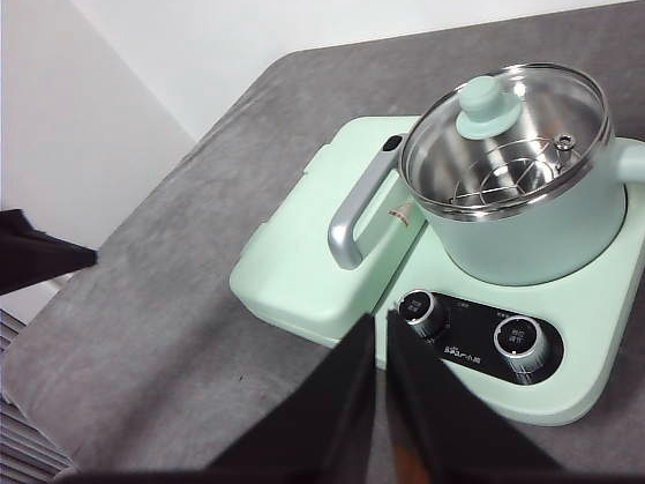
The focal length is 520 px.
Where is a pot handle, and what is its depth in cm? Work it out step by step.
Position in the image: (344, 250)
Opposite edges: (338, 263), (378, 152)
Apparent size = √((378 − 338)² + (263 − 152)²) = 118 px
Real size ≈ 10.8 cm
Depth = focal length × real size ÷ apparent size = 520 × 10.8 ÷ 118 = 47.6 cm
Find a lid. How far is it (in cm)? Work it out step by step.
Position in the image: (503, 143)
Opposite edges: (407, 184), (603, 99)
Apparent size = √((603 − 407)² + (184 − 99)²) = 214 px
Real size ≈ 15.2 cm
Depth = focal length × real size ÷ apparent size = 520 × 15.2 ÷ 214 = 36.9 cm
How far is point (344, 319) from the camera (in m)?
0.426
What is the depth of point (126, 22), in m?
1.387
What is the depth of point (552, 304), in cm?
37.7
